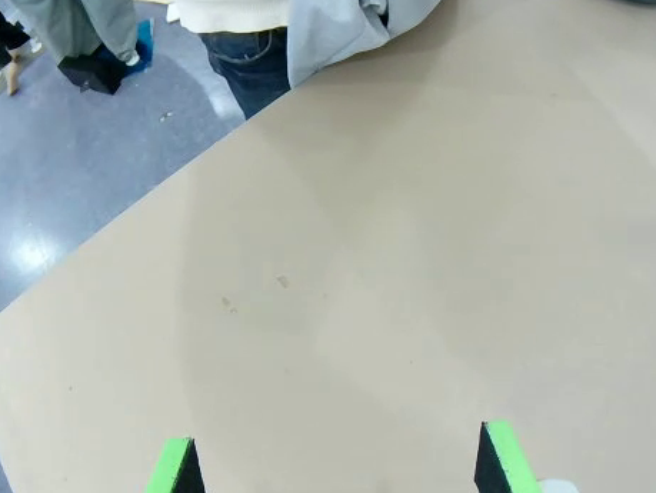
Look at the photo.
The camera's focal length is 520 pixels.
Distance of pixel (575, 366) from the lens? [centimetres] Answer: Approx. 40.0 centimetres
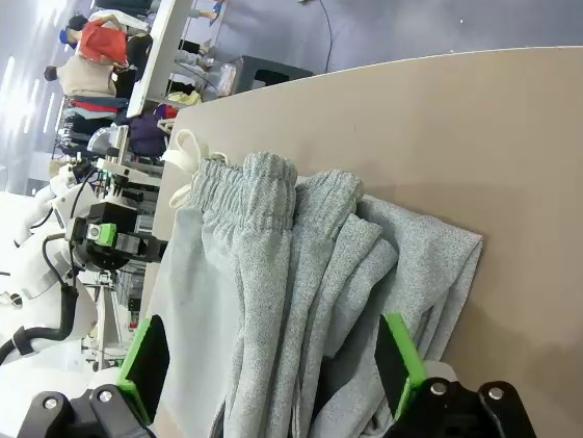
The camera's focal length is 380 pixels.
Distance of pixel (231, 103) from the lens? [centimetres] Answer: Approx. 45.2 centimetres
